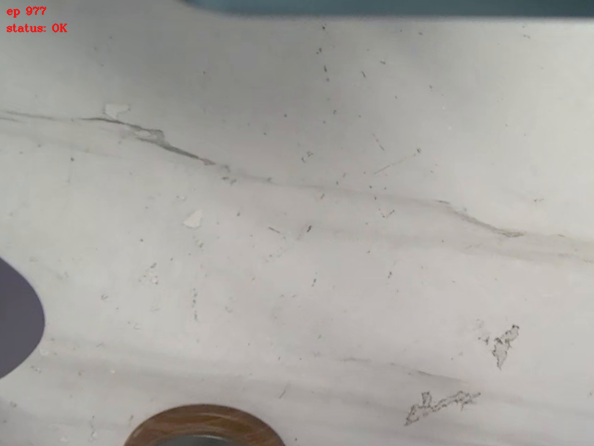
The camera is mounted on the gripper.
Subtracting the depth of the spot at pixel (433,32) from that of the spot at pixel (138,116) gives 3.9 centimetres.
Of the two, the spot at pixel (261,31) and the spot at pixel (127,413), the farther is the spot at pixel (127,413).
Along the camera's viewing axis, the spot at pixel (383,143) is 21.8 centimetres out.
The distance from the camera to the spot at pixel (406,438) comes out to 29.6 centimetres.
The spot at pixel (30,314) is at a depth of 28.5 centimetres.
